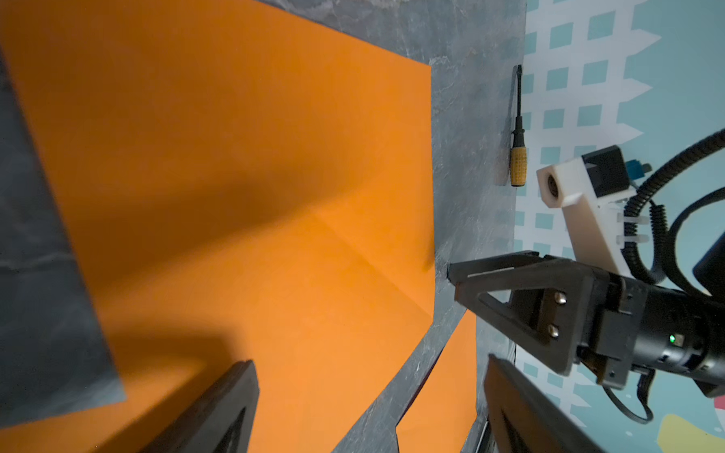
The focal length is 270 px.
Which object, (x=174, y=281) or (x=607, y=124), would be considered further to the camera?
(x=607, y=124)

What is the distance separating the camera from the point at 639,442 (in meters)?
0.55

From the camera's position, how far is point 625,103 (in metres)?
0.42

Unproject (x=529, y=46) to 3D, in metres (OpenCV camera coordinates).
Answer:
(0.292, -0.295, 0.469)

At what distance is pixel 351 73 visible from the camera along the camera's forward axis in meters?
0.13

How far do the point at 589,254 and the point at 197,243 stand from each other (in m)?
0.26

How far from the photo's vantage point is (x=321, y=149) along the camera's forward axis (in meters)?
0.12

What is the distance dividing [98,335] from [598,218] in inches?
10.71

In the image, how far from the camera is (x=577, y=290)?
0.17m

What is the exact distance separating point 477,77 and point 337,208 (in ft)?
0.73

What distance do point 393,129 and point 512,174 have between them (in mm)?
325

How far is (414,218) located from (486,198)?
0.613 ft

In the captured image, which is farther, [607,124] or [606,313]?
[607,124]

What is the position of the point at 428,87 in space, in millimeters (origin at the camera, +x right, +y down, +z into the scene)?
(47, -91, 190)

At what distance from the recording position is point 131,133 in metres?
0.07

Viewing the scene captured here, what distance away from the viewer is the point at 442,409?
28.4 centimetres

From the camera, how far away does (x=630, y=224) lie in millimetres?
199

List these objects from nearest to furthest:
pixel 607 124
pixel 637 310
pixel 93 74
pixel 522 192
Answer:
1. pixel 93 74
2. pixel 637 310
3. pixel 607 124
4. pixel 522 192

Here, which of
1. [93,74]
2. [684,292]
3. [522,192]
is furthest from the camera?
[522,192]

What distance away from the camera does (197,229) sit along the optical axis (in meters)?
0.09

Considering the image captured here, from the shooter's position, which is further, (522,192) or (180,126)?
(522,192)

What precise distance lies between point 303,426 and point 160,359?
77mm

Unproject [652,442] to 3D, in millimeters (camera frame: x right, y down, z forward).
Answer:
(581, 406, 537)
